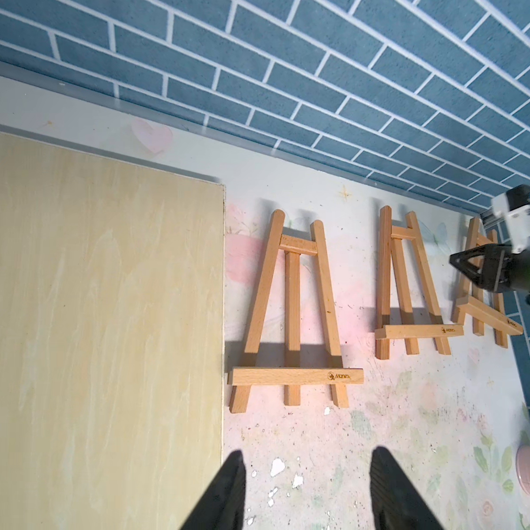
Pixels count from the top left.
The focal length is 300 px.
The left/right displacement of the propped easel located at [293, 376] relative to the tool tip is 0.020 metres left.
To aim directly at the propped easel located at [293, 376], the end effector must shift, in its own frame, down.
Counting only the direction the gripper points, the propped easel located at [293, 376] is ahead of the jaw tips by 0.233 metres.
